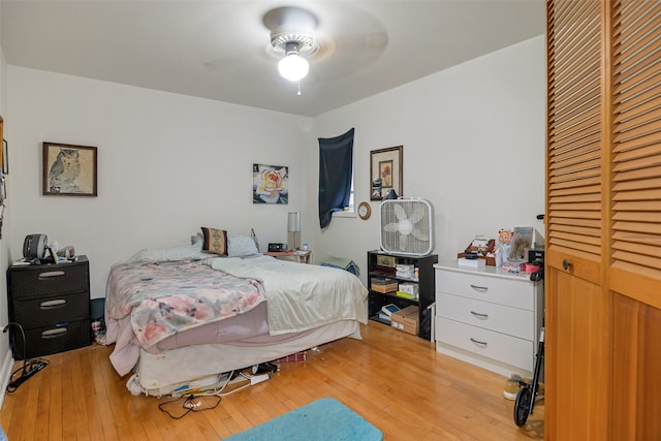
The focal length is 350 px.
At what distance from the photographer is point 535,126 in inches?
108

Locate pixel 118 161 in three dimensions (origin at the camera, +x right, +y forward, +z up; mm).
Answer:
(-2220, 3646, 616)

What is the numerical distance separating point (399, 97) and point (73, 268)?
3518mm

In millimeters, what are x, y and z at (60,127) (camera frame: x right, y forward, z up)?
(-2599, 3355, 895)

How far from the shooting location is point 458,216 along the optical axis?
130 inches

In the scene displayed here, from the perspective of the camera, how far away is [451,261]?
10.5 ft

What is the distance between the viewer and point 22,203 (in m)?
3.19

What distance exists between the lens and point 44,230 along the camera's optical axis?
10.8 ft

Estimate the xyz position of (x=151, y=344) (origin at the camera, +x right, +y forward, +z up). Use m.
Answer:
(-1.03, 2.01, -0.71)

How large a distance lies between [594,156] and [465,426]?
5.29ft

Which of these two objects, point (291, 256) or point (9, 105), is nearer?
point (9, 105)

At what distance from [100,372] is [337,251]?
2846mm

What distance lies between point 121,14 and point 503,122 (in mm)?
2974

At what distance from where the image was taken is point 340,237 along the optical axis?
4633 millimetres

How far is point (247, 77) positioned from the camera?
349 cm

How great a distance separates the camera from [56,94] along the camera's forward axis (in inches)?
131

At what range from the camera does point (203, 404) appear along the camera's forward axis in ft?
7.11

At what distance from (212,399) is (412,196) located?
2.58 meters

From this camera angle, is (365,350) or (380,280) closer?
(365,350)

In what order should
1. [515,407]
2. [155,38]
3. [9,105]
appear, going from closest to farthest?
[515,407] < [155,38] < [9,105]

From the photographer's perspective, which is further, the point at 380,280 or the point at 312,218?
the point at 312,218

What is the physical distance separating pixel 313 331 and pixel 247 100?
115 inches

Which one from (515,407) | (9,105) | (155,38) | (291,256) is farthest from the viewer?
(291,256)
